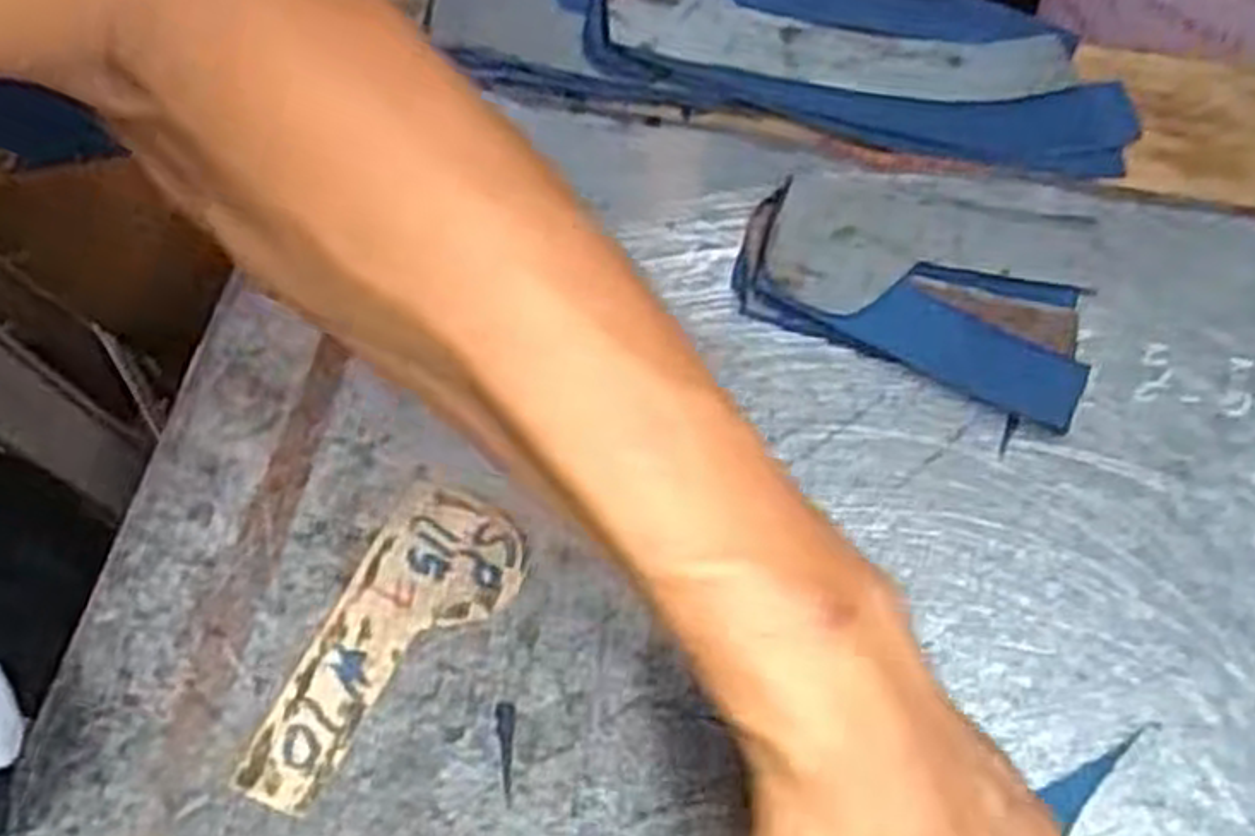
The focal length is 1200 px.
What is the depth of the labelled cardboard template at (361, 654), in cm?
43.5
